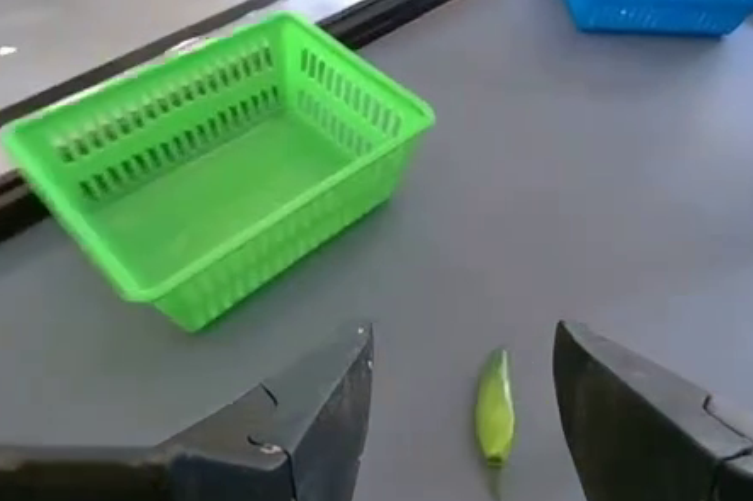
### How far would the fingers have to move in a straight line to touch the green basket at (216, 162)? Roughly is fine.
About 0.23m from the green basket at (216, 162).

